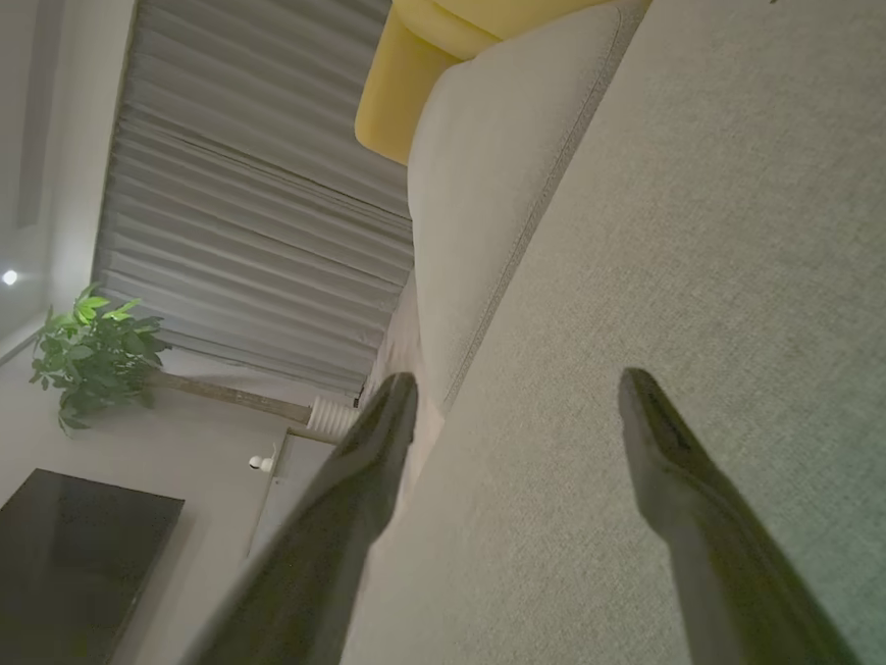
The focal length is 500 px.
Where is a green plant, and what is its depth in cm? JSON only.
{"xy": [96, 360], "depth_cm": 286.5}
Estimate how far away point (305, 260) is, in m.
3.717
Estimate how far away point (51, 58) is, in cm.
274.9
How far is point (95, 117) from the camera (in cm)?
303.5
